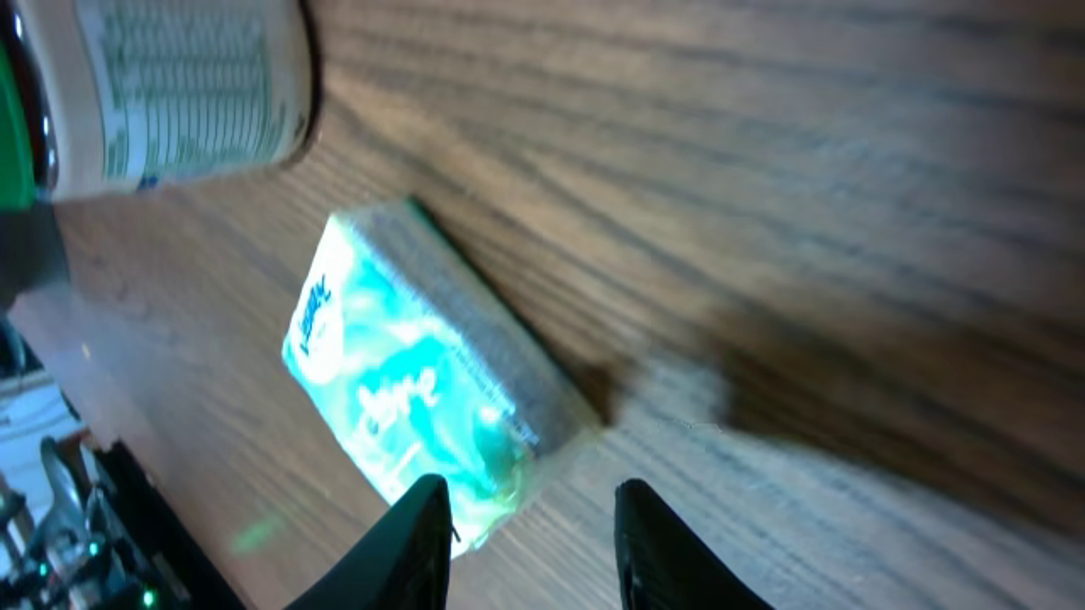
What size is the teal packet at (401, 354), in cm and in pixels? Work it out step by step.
True size ≈ 7.3 cm
Edges: (316, 257), (529, 499)
Apparent size = √((529 − 316)² + (499 − 257)²) = 322 px
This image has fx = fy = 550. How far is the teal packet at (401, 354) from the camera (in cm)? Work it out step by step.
Depth = focal length × true size ÷ apparent size = 550 × 7.3 ÷ 322 = 12.5 cm
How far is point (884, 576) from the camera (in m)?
0.09
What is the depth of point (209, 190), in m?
0.21
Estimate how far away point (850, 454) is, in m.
0.09
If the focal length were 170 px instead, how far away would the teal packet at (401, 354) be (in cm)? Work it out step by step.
Depth = focal length × true size ÷ apparent size = 170 × 7.3 ÷ 322 = 3.9 cm
